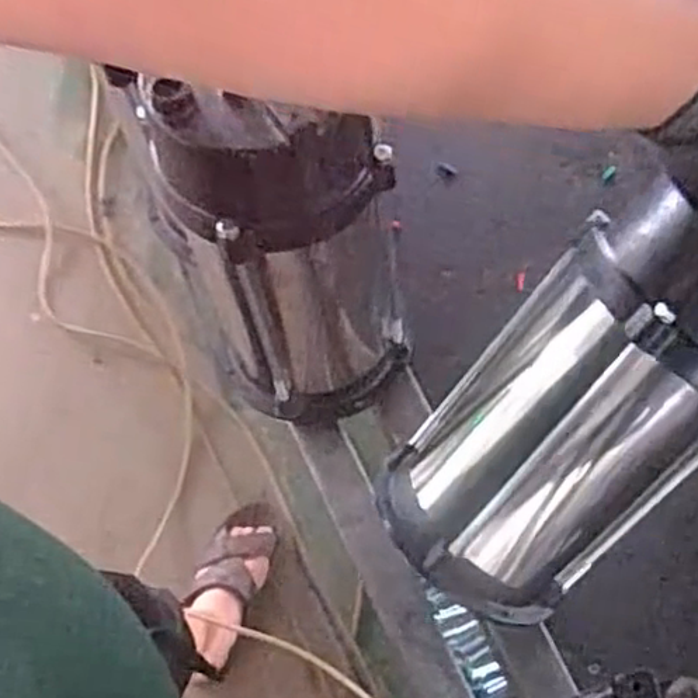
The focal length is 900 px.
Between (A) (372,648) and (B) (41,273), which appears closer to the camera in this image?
(A) (372,648)

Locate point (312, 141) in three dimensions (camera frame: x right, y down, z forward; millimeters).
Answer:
(-16, -100, 482)

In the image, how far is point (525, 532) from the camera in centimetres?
50.9

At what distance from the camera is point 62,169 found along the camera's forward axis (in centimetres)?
183.5

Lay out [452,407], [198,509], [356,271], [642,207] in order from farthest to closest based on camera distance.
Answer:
1. [198,509]
2. [356,271]
3. [452,407]
4. [642,207]

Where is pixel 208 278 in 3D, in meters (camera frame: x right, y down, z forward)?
(-0.237, -0.112, 1.666)

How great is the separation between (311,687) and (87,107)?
1141 millimetres

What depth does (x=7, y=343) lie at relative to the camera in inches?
65.95

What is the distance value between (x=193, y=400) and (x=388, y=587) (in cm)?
101.0

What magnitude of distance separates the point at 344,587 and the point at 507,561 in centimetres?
95.3

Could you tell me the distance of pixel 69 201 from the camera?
5.960 feet

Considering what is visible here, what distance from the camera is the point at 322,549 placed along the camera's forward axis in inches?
57.55

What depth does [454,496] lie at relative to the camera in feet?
1.742

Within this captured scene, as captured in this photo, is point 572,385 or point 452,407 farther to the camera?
point 452,407

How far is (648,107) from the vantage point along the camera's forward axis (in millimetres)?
386

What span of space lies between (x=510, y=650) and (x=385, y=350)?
23.9cm

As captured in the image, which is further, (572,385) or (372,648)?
(372,648)

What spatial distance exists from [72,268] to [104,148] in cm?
22.9

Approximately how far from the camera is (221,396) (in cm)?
159.9

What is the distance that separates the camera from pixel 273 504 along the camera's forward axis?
150.9cm

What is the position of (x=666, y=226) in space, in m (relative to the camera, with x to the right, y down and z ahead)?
(0.158, -0.060, 0.446)

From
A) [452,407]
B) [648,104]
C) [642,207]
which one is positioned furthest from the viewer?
[452,407]

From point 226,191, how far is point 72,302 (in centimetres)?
128.4
